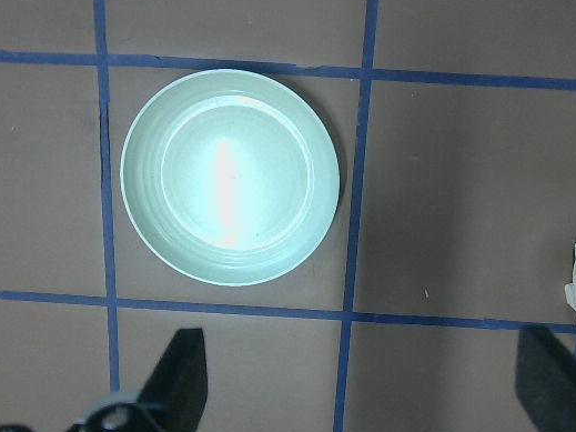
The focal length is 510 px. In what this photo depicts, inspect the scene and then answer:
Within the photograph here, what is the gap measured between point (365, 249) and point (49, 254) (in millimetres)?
312

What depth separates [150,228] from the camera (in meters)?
0.497

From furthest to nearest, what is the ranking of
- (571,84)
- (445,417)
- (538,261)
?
1. (445,417)
2. (538,261)
3. (571,84)

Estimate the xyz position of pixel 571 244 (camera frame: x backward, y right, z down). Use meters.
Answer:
(-0.478, 0.272, 0.028)

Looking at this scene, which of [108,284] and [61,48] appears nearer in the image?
[61,48]

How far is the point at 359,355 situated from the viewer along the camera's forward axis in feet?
1.690

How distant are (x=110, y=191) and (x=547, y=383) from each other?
45.2 centimetres

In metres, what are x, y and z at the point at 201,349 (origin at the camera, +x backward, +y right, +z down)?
(-0.140, -0.023, 0.036)

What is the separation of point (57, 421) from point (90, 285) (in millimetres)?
156

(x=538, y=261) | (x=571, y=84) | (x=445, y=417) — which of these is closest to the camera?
(x=571, y=84)

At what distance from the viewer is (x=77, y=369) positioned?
0.542m

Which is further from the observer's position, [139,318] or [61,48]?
[139,318]

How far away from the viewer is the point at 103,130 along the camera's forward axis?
49.5 cm

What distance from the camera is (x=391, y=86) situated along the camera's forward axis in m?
0.467

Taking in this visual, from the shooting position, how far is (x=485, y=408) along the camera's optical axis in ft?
1.687

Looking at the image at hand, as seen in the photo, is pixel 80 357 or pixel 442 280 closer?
pixel 442 280

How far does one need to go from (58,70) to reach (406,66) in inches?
12.68

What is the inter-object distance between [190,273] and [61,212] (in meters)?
0.140

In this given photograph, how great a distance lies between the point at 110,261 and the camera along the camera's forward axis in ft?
1.699

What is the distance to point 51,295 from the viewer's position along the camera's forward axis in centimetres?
53.0

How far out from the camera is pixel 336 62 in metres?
0.467

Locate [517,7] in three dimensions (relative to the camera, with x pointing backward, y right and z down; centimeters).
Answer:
(-44.6, 20.5, -18.7)

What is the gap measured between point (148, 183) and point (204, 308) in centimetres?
13.4
